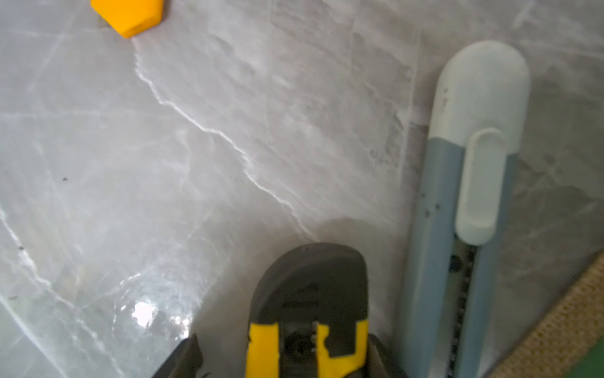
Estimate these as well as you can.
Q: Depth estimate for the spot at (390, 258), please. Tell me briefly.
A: Roughly 0.101 metres from the viewpoint.
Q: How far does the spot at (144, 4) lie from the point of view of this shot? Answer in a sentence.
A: The spot at (144, 4) sits about 0.084 metres away.
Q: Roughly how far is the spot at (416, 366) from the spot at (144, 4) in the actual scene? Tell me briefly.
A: Roughly 0.142 metres in a straight line.
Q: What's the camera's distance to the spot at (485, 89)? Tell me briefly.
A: Depth: 0.092 metres.
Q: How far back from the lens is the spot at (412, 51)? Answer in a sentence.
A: I'd estimate 0.102 metres.
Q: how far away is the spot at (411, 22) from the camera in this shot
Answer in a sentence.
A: Its depth is about 0.102 metres.
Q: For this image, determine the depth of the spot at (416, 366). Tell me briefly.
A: Estimated at 0.089 metres.
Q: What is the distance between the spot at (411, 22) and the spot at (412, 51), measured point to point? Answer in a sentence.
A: The distance is about 0.010 metres.
